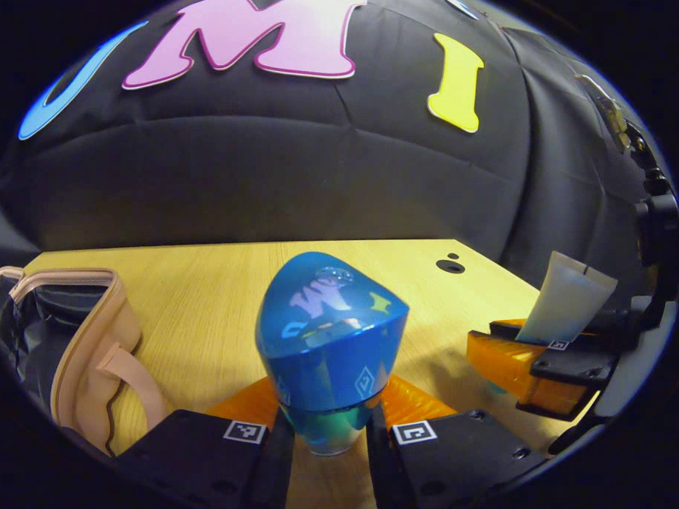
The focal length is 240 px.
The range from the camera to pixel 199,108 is 9.0 inches.
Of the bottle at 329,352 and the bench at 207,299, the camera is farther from the bench.
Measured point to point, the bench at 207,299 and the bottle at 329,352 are 10.1 inches apart.
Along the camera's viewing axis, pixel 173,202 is 12.1 inches out.
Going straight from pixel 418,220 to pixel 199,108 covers 18.5 inches.
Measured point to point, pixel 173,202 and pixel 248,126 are 7.1 inches apart.
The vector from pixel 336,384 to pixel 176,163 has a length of 14.9 inches.
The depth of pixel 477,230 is 21.6 inches.
